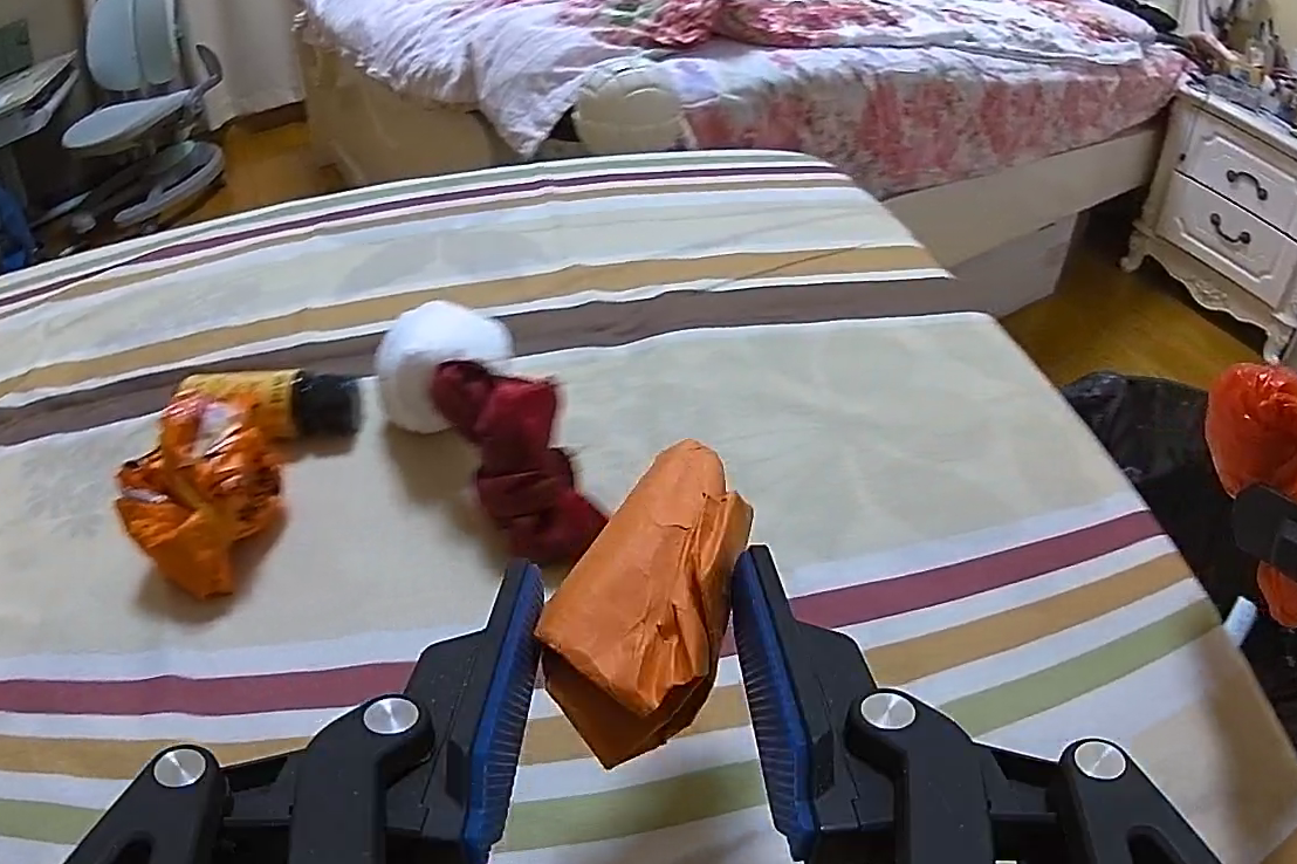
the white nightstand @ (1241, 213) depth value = 123 centimetres
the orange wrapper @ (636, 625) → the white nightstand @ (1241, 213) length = 191 centimetres
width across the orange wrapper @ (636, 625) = 3 centimetres
